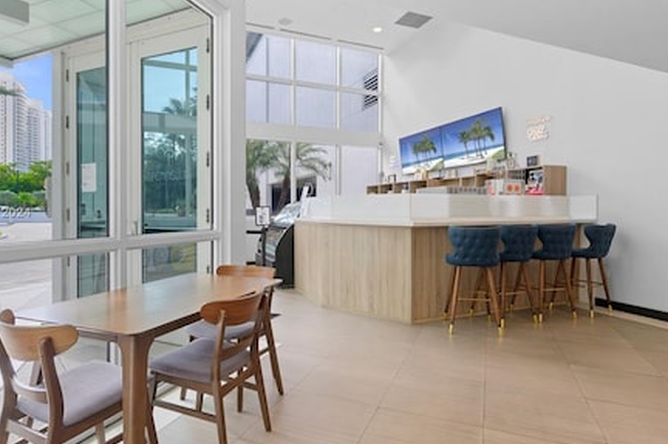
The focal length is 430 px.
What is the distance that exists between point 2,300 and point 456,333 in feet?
12.2

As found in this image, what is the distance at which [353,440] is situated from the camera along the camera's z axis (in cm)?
235

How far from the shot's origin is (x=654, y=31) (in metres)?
2.70

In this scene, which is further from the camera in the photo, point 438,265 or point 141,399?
point 438,265

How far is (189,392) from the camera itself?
2.98 m

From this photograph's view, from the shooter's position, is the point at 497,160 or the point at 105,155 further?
the point at 497,160

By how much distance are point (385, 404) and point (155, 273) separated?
6.29 feet

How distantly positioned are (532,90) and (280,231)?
174 inches

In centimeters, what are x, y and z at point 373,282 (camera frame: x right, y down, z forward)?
(45, 70, 498)

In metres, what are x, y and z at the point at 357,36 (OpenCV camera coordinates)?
(0.52, -4.13, 9.43)

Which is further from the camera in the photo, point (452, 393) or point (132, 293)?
point (452, 393)

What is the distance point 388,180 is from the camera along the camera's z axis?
31.6ft

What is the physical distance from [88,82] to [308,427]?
2.55 m

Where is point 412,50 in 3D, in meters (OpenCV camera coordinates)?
(1.73, -3.84, 9.50)

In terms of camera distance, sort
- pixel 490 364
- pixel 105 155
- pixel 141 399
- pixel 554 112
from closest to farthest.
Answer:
pixel 141 399 < pixel 105 155 < pixel 490 364 < pixel 554 112

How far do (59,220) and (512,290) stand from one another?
4.85 meters

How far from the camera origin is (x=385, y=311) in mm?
4867

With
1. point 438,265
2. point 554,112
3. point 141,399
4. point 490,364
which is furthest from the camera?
point 554,112

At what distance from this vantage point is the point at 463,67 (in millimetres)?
7996

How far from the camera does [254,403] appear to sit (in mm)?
2784

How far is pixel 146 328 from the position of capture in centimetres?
172

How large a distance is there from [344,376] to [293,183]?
7275 mm

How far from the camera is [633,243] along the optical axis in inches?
203
